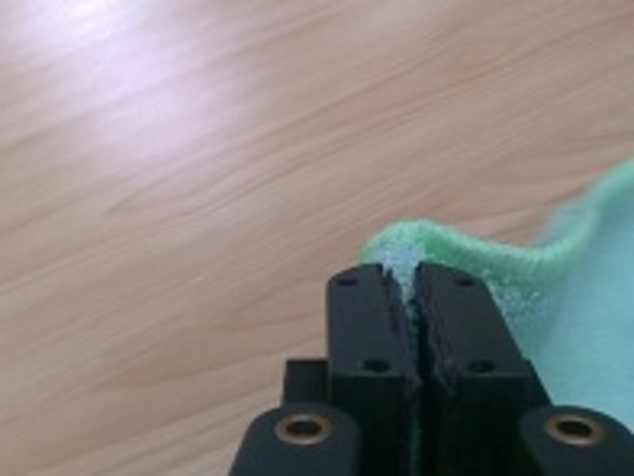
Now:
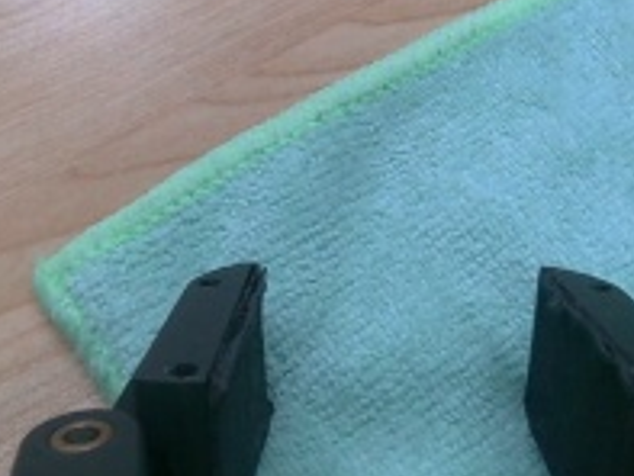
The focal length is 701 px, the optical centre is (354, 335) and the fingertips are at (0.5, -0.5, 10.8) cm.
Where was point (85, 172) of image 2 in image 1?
[231, 327]
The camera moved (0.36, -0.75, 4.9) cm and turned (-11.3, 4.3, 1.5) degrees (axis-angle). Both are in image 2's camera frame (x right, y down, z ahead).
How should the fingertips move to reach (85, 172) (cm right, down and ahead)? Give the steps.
In image 1: (231, 327)
Lens distortion: small
Corrected for the turn = (231, 327) rotated by (11.3, -4.3, -1.5) degrees = (170, 189)
Parallax in x = 170 - 85 = 85 px
Pixels from centre = 170 - 354 = -184 px
Depth = (focal length · move right - pixels from centre · move ahead) / parallax = (701 · 0.36 - (-184) · 4.9) / 85 = (252.36 - (-901.6)) / 85 = 1153.96 / 85 = 13.6 cm
Right of the camera = (x - centre x) · depth / focal length = (85 - 354) · 13.6 / 701 = -5.2 cm
Down from the camera = (y - centre y) · depth / focal length = (172 - 335) · 13.6 / 701 = -3.2 cm
Offset = (right, down, depth) - fingertips = (-5.2, -3.2, 13.6) - (0.5, -0.5, 10.8) = (-5.7, -2.7, 2.8) cm
Would the fingertips close on that exact spot? no
